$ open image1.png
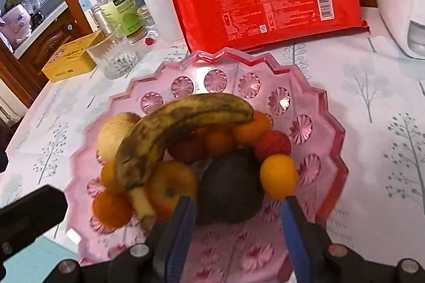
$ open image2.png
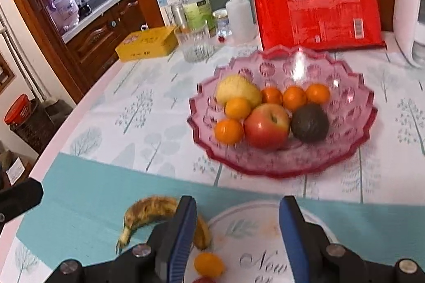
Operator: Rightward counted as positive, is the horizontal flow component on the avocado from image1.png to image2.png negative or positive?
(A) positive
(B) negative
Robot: A
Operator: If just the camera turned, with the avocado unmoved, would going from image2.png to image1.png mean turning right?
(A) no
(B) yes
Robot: B
